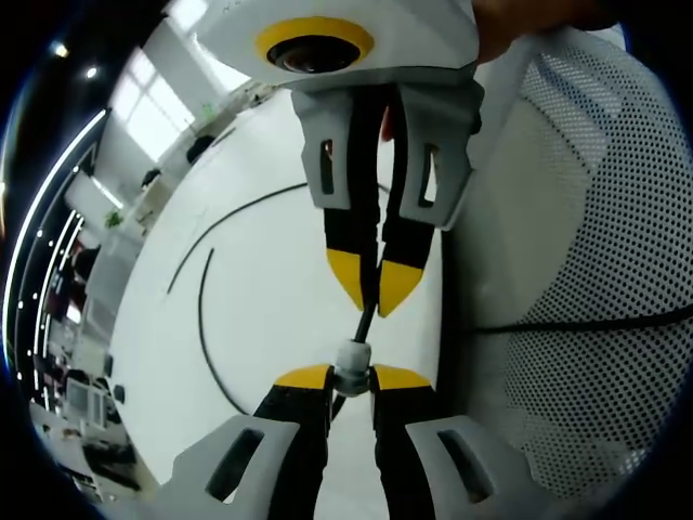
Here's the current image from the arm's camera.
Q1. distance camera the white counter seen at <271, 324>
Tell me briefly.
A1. Roughly 26.4 cm from the viewpoint.

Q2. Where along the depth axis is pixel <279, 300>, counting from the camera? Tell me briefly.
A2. Approximately 27.7 cm.

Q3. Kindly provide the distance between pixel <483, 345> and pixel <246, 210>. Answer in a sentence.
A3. I get 45.1 cm.

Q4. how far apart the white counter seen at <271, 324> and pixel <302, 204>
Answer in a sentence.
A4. It's about 19.5 cm.

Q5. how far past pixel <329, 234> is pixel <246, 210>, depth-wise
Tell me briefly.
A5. Around 30.7 cm, I think.

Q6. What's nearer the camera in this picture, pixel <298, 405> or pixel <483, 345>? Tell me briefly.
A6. Should be pixel <298, 405>.

